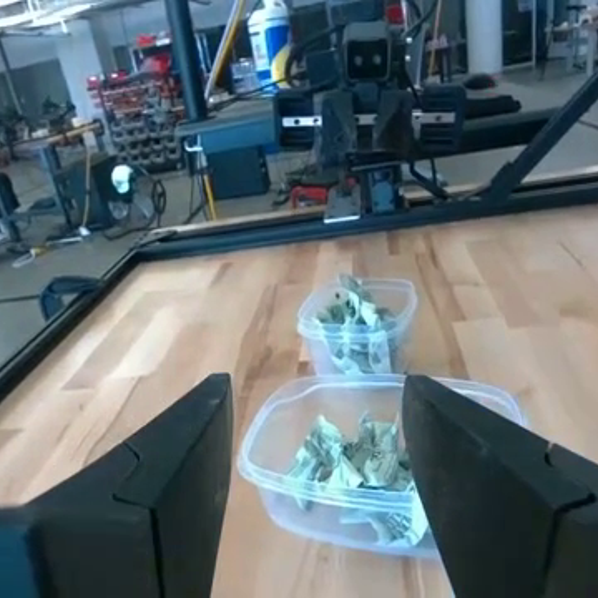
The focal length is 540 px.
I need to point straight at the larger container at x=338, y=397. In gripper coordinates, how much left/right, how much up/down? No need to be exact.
Go 3 cm to the right and 10 cm down.
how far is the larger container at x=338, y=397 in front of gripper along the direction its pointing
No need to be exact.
Around 17 cm to go.
